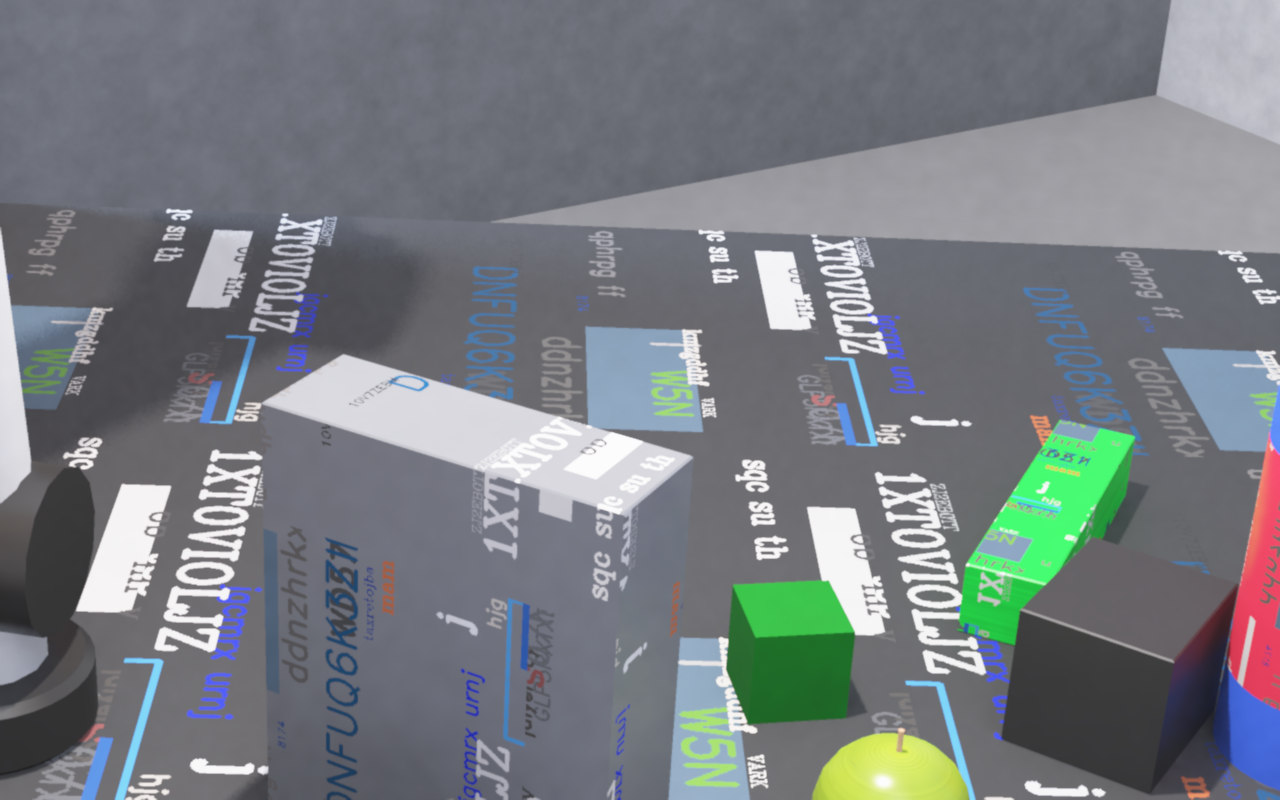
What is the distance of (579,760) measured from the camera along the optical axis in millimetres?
888

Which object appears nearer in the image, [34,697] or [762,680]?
[34,697]

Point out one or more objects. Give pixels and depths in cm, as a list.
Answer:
- block [789,651]: 105.4 cm

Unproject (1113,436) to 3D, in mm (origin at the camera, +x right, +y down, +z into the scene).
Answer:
(262, 20, 1274)

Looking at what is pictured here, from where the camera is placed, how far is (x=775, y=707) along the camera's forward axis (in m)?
1.066

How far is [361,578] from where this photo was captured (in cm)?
90.8

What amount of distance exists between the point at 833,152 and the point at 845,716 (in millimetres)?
3059

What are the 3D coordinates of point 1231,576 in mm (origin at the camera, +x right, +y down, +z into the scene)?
(313, 93, 1219)

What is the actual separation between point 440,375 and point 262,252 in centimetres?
22.3

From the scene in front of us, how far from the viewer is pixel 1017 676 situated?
105.0 cm

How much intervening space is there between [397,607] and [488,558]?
54 millimetres

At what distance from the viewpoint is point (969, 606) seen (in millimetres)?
1144

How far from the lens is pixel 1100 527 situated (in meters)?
1.232

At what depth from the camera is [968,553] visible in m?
1.226

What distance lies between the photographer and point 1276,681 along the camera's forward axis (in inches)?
40.40

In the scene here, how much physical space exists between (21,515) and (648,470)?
0.278 meters

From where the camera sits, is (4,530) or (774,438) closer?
(4,530)

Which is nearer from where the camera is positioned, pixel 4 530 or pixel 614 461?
pixel 614 461
